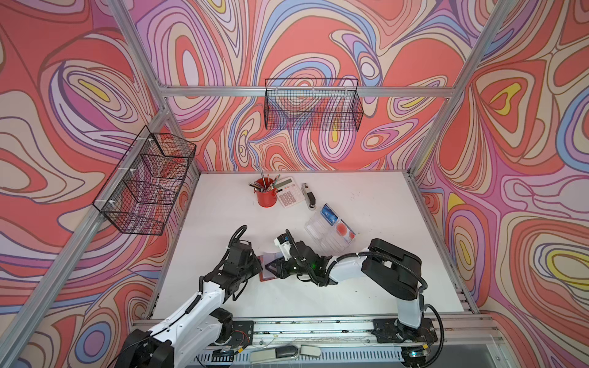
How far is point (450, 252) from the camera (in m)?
0.99
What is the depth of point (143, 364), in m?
0.44
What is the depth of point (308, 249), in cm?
69.8
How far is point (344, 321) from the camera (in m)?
0.78
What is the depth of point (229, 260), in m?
0.67
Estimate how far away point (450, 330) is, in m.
0.77
